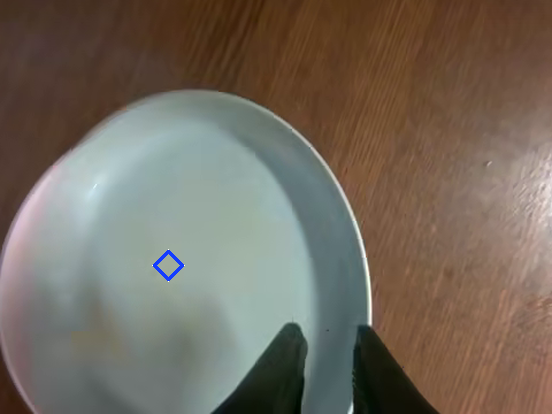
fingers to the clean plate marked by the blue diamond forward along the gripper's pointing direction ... 0.110 metres
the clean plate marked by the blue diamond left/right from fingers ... 0.092 metres to the left
